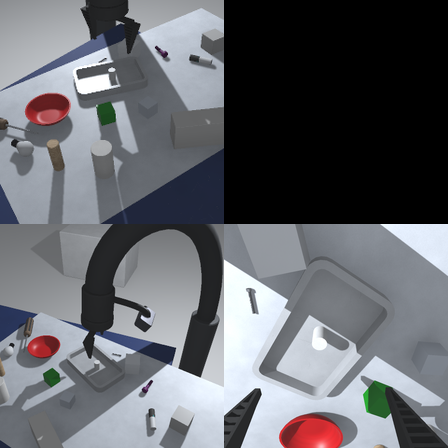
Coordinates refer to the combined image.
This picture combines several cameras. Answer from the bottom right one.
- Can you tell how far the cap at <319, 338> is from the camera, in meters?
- 0.194 m.
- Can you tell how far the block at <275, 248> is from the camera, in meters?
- 0.141 m.
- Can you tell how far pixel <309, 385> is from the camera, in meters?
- 0.258 m.
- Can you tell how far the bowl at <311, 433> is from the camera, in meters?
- 0.310 m.
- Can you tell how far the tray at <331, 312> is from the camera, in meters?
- 0.207 m.
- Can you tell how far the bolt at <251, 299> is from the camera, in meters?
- 0.196 m.
